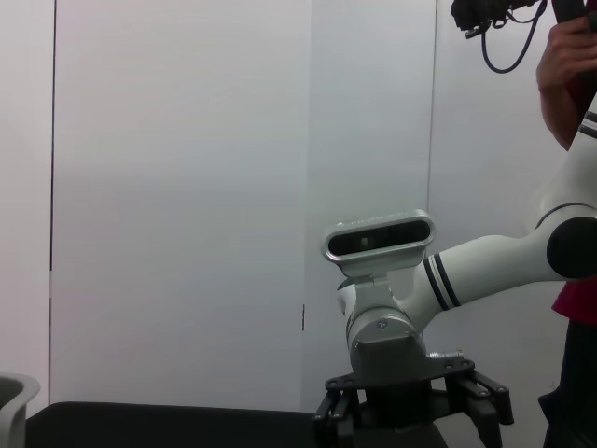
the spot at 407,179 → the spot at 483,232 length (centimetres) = 25
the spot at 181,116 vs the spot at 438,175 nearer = spot at 181,116
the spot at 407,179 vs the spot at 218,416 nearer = spot at 218,416
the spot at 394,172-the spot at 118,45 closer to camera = spot at 118,45
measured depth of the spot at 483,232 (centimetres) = 147
